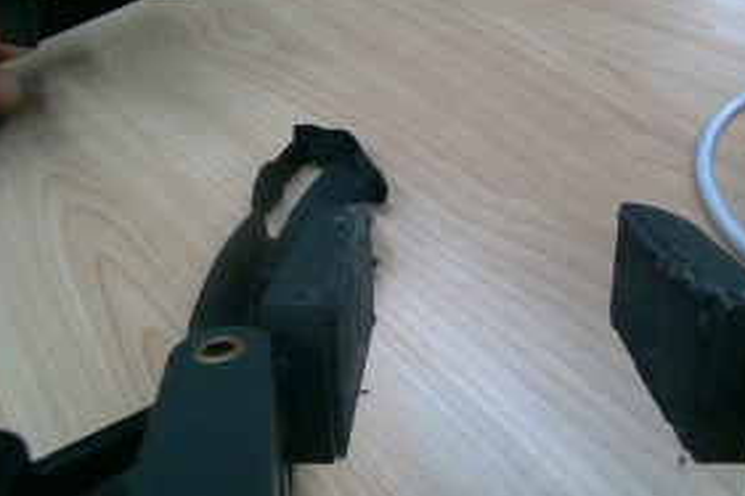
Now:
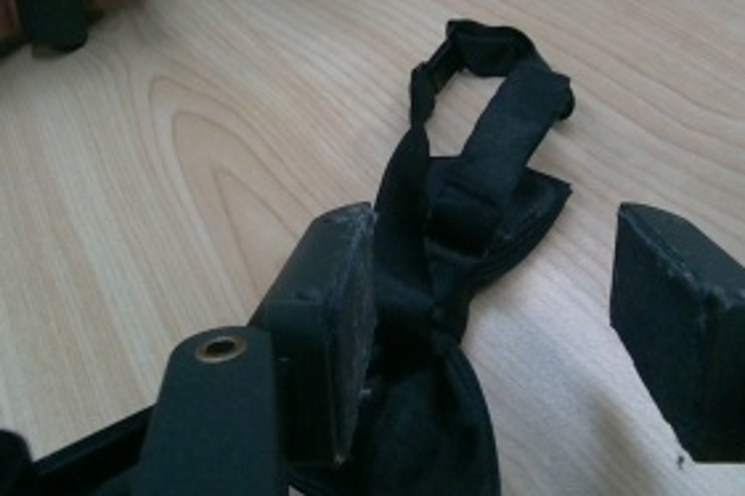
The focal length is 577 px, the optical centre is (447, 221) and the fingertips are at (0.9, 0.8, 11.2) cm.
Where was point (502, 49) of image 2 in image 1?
[337, 147]
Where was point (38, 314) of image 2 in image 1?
out of view
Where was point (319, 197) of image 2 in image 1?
[182, 275]
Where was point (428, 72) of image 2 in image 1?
[274, 169]
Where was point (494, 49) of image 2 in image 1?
[331, 147]
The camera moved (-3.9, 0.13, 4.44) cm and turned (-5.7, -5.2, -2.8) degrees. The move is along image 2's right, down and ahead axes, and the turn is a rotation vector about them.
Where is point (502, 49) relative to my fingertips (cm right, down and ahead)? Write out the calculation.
Match in image 1: (337, 147)
Lens distortion: small
Corrected for the turn = (337, 147) rotated by (5.7, 5.2, 2.8) degrees = (394, 85)
Disparity in x = 394 - 502 = -108 px
Pixels from centre = 394 - 447 = -53 px
Depth = (focal length * move right - pixels from centre * move ahead) / disparity = (577 * (-3.9) - (-53) * 4.44) / (-108) = (-2250.3 - (-235.32)) / (-108) = -2014.98 / (-108) = 18.7 cm
Right of the camera = (x - centre x) * depth / focal length = (502 - 447) * 18.7 / 577 = 1.8 cm
Down from the camera = (y - centre y) * depth / focal length = (49 - 221) * 18.7 / 577 = -5.6 cm
Offset = (right, down, depth) - fingertips = (1.8, -5.6, 18.7) - (0.9, 0.8, 11.2) = (0.9, -6.4, 7.5) cm
If I closed now, would that point be between the fingertips? no
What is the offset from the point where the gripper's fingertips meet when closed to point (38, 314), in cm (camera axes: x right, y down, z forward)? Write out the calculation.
Match in image 1: out of view, so can't triangulate
Depth ~ 16.3 cm
Right of the camera ~ -11.7 cm
Down from the camera ~ 2.7 cm
Offset = (right, down, depth) - fingertips = (-11.7, 2.7, 16.3) - (0.9, 0.8, 11.2) = (-12.6, 1.9, 5.1) cm
If I closed now, would that point be between the fingertips? no
